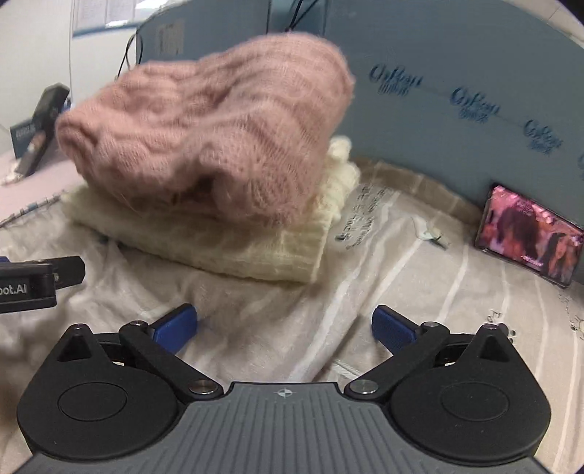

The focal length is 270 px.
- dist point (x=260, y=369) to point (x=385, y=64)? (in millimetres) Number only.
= 289
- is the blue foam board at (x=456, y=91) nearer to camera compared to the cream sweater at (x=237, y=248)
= No
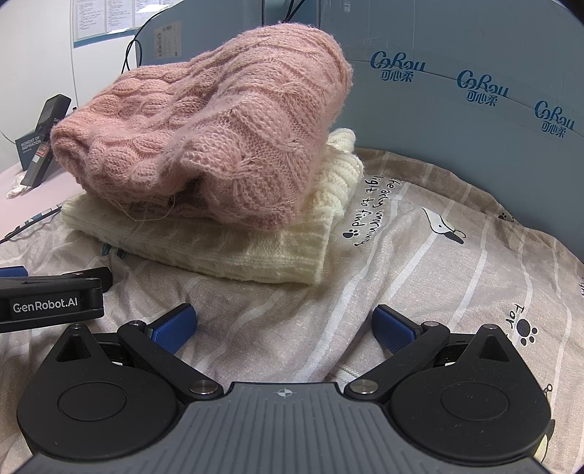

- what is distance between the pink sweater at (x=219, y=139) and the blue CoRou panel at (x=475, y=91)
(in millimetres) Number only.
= 248
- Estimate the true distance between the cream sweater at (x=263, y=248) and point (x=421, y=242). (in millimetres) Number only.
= 125
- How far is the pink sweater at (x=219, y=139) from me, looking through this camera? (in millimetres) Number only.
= 94
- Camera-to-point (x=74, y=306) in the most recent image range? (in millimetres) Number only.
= 115
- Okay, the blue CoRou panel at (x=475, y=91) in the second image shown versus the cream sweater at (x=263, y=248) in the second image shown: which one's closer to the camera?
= cream sweater
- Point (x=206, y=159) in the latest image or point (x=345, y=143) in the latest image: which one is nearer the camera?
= point (x=206, y=159) in the latest image
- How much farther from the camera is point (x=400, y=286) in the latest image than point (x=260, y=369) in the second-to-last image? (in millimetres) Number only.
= 42
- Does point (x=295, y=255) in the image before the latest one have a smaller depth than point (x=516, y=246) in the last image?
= Yes
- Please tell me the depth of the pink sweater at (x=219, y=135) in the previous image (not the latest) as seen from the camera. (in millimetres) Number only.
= 103
